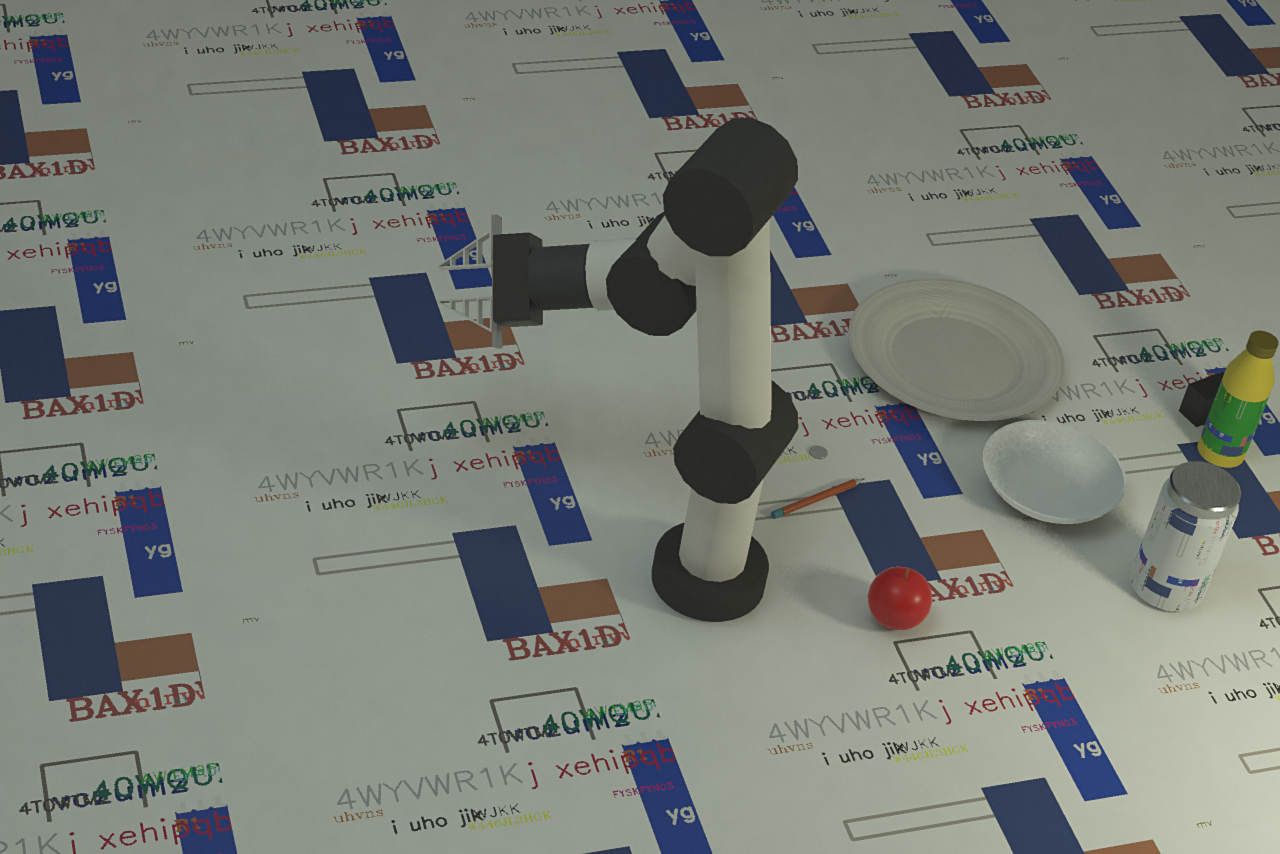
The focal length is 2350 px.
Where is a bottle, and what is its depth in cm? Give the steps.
Position in the image: (1239, 402)
Opposite edges: (1218, 389), (1264, 407)
Span in the image = √((1264 − 1218)² + (407 − 389)²) = 49 px
Actual span ≈ 5.1 cm
Depth = focal length × actual span / span in the image = 2350 × 5.1 / 49 = 244.6 cm
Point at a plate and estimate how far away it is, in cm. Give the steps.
Position in the image: (956, 349)
Opposite edges: (851, 319), (1062, 379)
Span in the image = √((1062 − 851)² + (379 − 319)²) = 219 px
Actual span ≈ 23.6 cm
Depth = focal length × actual span / span in the image = 2350 × 23.6 / 219 = 253.2 cm
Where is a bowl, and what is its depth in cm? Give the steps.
Position in the image: (1054, 471)
Opposite edges: (984, 449), (1123, 495)
Span in the image = √((1123 − 984)² + (495 − 449)²) = 146 px
Actual span ≈ 14.8 cm
Depth = focal length × actual span / span in the image = 2350 × 14.8 / 146 = 238.2 cm
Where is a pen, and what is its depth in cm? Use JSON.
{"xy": [815, 498], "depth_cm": 236.5}
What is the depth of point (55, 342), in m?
2.413
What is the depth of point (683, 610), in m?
2.224
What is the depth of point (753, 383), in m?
2.071
